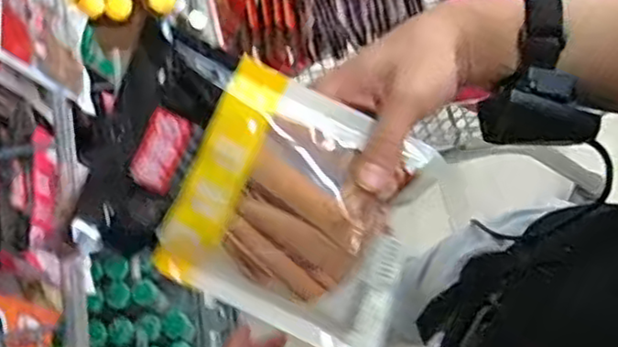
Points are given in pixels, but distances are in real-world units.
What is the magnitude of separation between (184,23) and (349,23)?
418 millimetres

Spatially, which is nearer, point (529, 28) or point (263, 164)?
point (263, 164)

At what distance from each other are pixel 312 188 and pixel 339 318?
0.08m

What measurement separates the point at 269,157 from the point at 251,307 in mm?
91

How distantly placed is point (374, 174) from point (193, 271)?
12.2 cm

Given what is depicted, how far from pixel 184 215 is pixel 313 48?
0.83m

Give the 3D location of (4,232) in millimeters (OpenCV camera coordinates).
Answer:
(-285, 55, 605)

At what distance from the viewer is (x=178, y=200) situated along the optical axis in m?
0.38

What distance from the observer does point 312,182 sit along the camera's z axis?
394 mm

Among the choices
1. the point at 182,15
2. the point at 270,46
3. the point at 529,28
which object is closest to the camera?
the point at 529,28

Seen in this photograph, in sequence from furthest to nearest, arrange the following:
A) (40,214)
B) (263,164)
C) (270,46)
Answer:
(270,46) → (40,214) → (263,164)

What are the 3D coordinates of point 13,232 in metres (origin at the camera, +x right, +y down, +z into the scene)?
(-0.278, 0.055, 0.610)

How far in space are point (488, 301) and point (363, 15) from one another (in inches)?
27.94

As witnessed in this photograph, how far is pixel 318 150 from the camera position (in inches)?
15.81

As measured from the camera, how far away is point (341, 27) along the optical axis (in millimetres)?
1130

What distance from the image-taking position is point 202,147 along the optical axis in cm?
38.4

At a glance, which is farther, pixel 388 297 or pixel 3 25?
pixel 3 25

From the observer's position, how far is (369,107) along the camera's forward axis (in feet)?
1.34

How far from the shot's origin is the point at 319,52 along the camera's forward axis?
1175 millimetres

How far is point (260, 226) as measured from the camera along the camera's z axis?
15.30 inches

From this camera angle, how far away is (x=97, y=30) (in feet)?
3.84

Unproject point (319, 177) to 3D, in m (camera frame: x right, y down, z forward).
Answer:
(0.006, 0.002, 0.400)

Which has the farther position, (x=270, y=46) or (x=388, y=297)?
(x=270, y=46)
